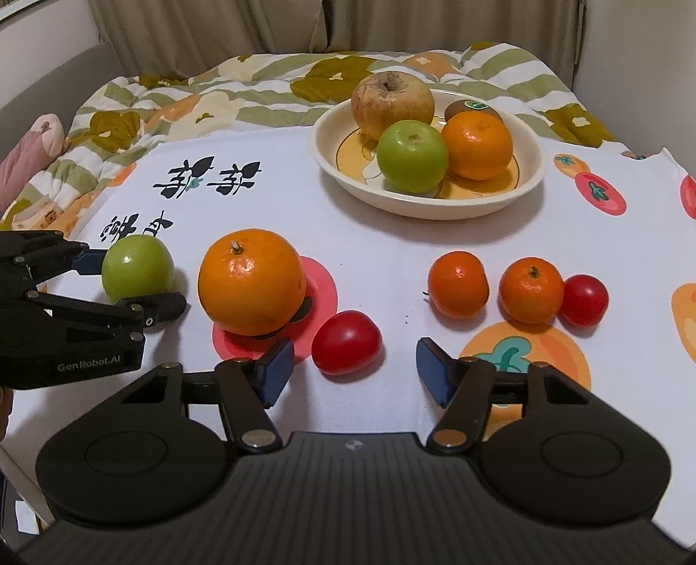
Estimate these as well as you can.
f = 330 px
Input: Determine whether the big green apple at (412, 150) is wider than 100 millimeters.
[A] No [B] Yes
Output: A
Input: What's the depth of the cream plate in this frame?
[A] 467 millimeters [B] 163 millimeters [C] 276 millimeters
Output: C
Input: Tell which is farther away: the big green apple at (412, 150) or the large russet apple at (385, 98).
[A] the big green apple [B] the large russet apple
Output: B
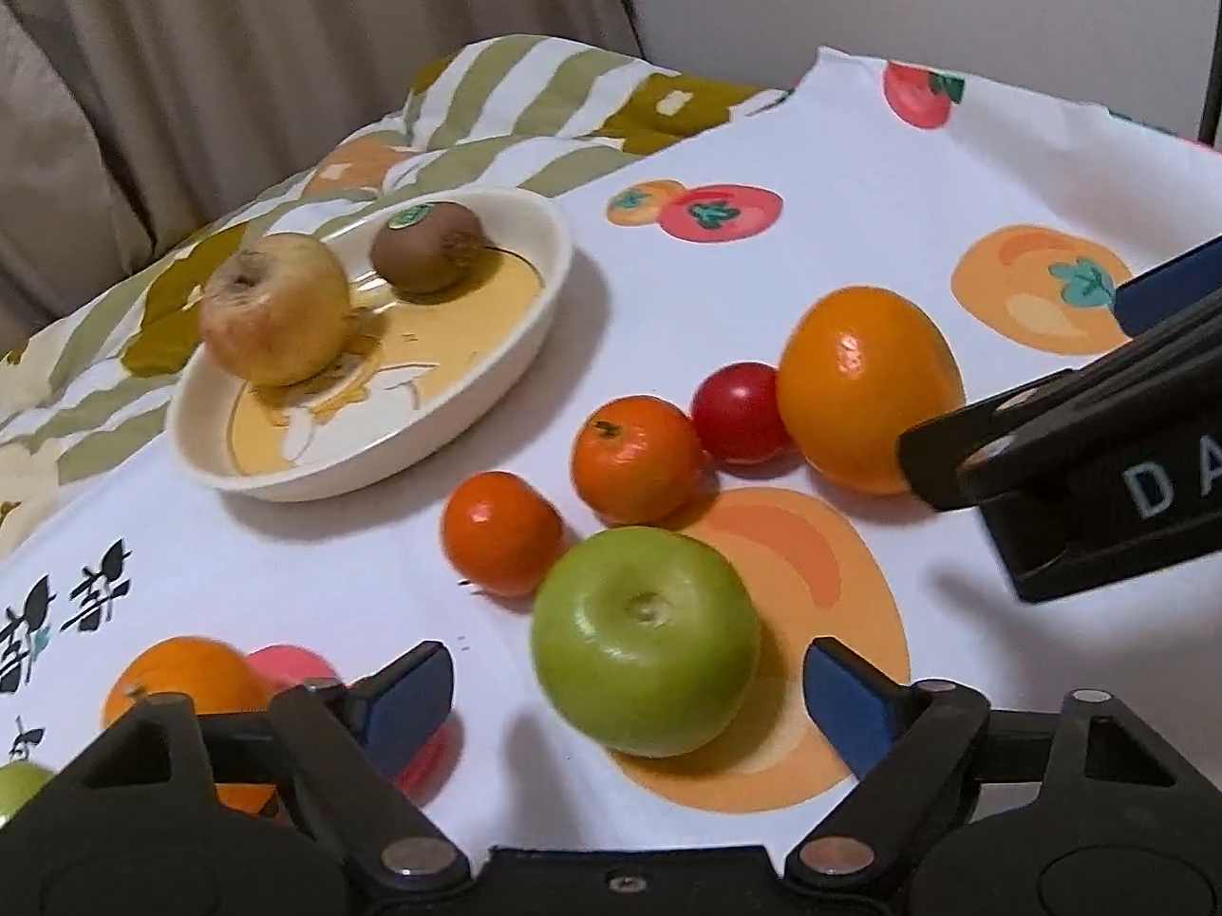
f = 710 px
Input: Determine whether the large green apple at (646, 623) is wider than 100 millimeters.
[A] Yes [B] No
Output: B
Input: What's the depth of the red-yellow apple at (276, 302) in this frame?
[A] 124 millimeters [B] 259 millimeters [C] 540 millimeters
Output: B
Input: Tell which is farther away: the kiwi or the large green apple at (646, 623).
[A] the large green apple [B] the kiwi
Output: B
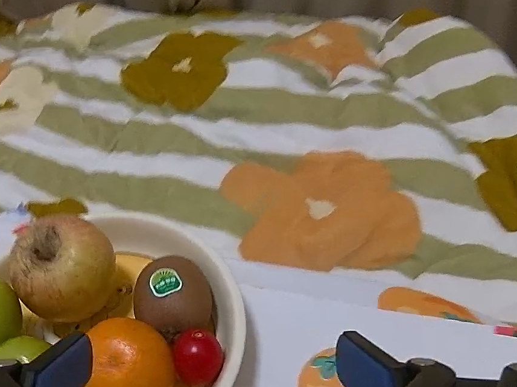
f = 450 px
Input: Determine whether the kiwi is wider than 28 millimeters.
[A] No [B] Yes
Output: B
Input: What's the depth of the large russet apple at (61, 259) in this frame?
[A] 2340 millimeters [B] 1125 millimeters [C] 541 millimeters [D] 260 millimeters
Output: D
